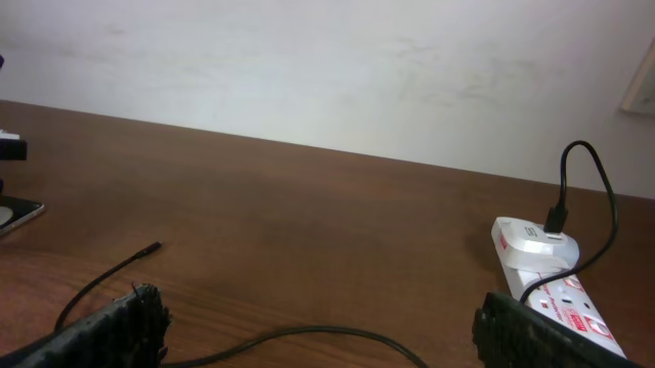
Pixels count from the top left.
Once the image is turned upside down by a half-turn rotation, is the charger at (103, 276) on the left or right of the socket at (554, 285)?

right

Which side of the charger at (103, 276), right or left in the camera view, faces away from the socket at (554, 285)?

left

